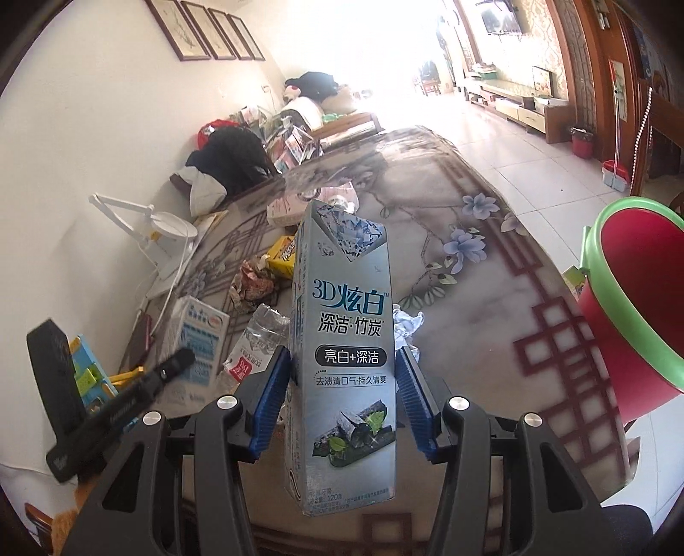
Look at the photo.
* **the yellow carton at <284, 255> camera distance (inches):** 15
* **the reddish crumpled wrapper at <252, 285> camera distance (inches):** 14
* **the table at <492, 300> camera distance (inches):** 9
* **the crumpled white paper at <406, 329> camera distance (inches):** 9
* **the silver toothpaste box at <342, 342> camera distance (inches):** 4
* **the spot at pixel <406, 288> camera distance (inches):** 12
